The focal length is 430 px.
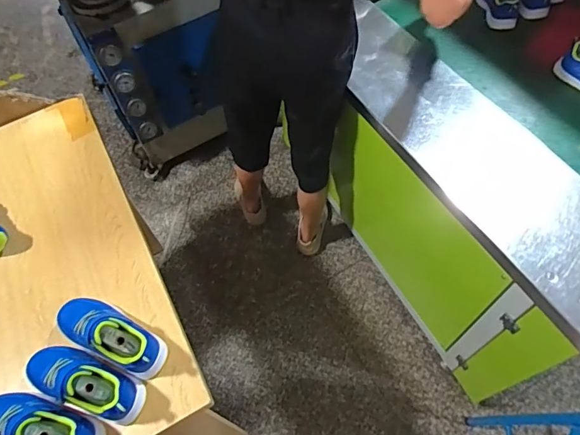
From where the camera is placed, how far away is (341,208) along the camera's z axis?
162.7 cm

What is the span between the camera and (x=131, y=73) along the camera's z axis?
1.381 metres

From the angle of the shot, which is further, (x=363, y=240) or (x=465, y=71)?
(x=363, y=240)

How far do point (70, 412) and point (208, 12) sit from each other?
1.223 metres

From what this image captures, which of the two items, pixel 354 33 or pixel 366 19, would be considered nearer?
pixel 354 33

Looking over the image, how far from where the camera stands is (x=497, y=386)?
1243 millimetres

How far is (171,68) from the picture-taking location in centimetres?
146.0

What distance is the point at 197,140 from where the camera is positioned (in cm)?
179.2

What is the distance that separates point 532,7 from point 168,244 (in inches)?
54.79

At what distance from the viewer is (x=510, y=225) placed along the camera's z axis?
33.43 inches

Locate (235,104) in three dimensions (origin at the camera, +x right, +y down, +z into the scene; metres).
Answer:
(-0.147, -0.298, 1.134)

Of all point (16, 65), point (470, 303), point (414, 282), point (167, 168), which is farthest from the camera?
point (16, 65)

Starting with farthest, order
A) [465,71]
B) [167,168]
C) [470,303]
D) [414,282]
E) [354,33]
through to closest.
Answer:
[167,168] → [414,282] → [470,303] → [465,71] → [354,33]

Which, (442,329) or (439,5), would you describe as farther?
(442,329)

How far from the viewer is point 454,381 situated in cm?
137.2

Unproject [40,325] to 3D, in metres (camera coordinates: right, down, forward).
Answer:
(-0.445, 0.192, 0.757)

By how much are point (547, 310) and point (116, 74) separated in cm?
129.4

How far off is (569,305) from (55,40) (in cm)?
266.3

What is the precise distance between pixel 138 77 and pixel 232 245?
26.91 inches

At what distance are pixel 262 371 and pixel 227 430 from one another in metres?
0.230

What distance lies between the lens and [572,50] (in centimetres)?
102.8

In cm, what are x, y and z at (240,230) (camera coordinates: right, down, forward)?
(-19.5, 5.1, 169.0)

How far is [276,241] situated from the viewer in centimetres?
166.5
